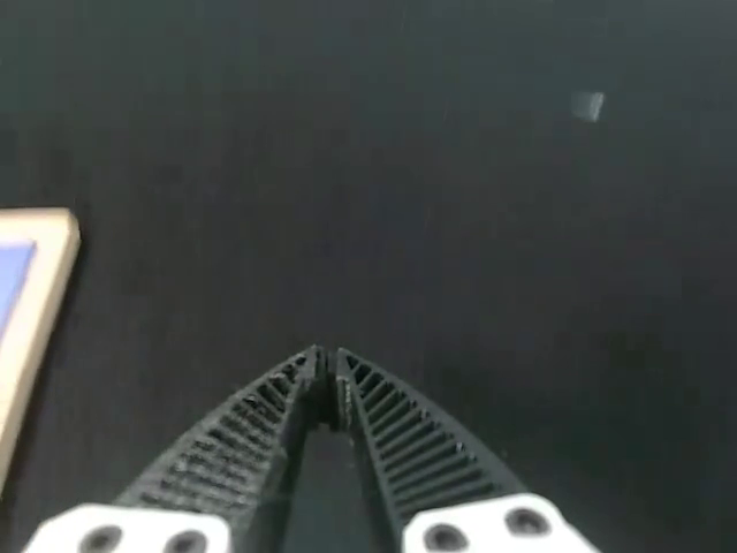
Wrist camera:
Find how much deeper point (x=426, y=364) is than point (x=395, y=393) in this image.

about 7.9 cm

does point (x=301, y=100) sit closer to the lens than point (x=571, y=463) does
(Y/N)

N

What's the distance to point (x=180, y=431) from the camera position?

about 17.3 cm

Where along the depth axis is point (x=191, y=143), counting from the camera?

about 23.6 cm

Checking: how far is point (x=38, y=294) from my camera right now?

about 19.5 cm

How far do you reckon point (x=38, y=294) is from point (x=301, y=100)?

about 13.9 cm

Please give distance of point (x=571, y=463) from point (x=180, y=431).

about 12.8 cm

